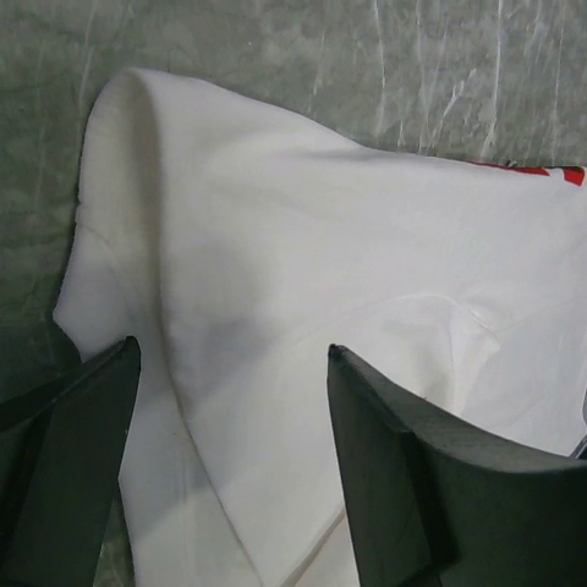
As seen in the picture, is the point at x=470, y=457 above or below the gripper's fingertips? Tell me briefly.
In the picture, the point at x=470, y=457 is below the gripper's fingertips.
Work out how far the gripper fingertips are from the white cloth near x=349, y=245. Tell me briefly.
Around 9.1cm to the white cloth near x=349, y=245.
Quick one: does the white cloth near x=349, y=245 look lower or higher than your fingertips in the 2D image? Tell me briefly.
The white cloth near x=349, y=245 is higher in the 2D image.
